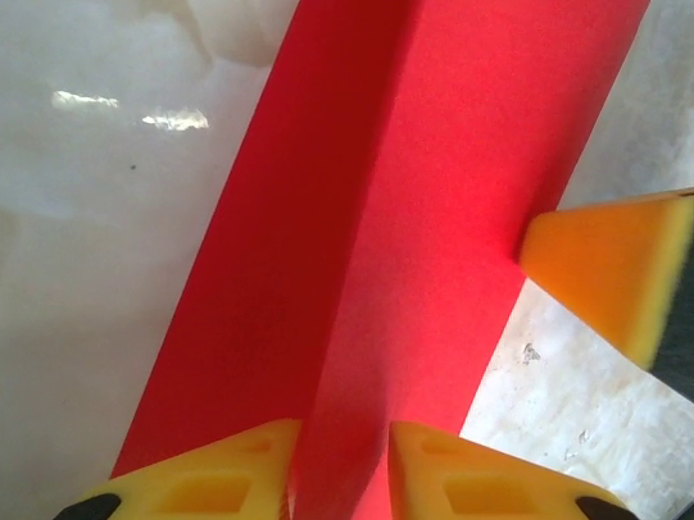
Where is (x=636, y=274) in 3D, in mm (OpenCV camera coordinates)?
(52, 3, 91)

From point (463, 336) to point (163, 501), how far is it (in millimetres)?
77

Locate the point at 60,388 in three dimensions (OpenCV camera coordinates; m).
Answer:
(-0.042, 0.019, 0.073)

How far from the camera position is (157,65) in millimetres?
68

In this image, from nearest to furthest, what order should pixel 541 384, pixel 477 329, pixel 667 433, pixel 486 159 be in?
pixel 486 159
pixel 477 329
pixel 541 384
pixel 667 433

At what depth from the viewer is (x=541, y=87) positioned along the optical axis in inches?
4.32

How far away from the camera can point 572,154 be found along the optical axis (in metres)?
0.136

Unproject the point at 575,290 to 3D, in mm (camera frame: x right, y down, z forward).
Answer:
(46, 6, 102)

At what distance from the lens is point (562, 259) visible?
4.18 inches

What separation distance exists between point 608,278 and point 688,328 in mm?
15

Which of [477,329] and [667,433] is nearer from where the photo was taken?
[477,329]

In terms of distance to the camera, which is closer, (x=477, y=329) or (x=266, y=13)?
(x=266, y=13)

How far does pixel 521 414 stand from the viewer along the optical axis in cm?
16.9

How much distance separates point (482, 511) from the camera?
73 millimetres

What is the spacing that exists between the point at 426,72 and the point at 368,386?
55mm

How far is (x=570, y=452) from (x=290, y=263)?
0.183 metres

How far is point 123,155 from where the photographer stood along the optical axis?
0.069 metres

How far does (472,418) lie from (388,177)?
3.79 inches

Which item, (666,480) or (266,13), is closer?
(266,13)

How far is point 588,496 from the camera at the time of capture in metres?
0.065

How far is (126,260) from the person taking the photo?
73 millimetres

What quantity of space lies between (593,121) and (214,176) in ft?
0.366

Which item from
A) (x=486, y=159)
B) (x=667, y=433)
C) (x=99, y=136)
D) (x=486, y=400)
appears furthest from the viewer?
(x=667, y=433)
